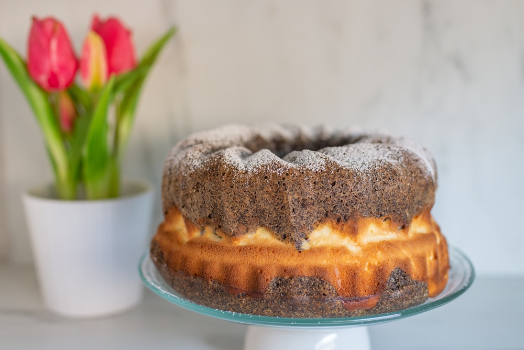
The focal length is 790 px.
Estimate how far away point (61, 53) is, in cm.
78.2
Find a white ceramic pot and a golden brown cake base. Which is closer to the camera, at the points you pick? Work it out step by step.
White ceramic pot: at (89, 249), depth: about 82.0 cm
Golden brown cake base: at (306, 270), depth: about 61.7 cm
Comparison: 61.7 < 82.0
Answer: golden brown cake base
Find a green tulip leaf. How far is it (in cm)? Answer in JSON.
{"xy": [135, 91], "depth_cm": 84.5}
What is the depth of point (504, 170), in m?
0.898
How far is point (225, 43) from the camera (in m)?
0.909
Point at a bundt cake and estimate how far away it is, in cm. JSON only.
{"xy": [299, 222], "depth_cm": 61.6}
